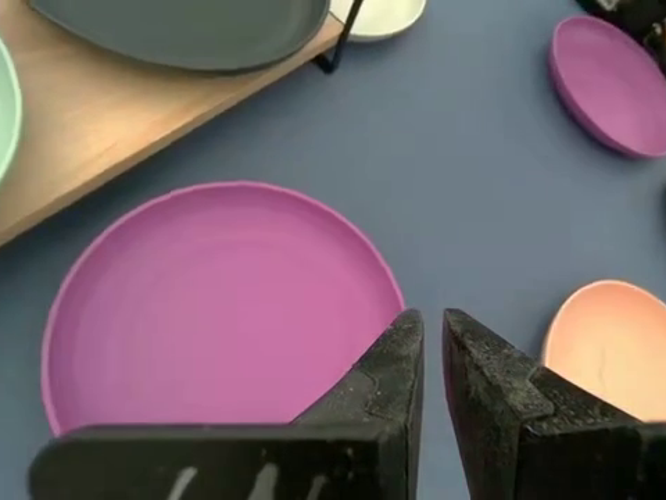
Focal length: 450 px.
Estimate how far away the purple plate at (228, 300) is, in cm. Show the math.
Actual size ≈ 19.0 cm
Opposite edges: (50, 313), (400, 295)
Apparent size = √((400 − 50)² + (313 − 295)²) = 350 px
Depth = focal length × actual size ÷ apparent size = 450 × 19.0 ÷ 350 = 24.4 cm
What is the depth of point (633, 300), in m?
0.400
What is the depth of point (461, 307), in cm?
34.3
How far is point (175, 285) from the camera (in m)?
0.259
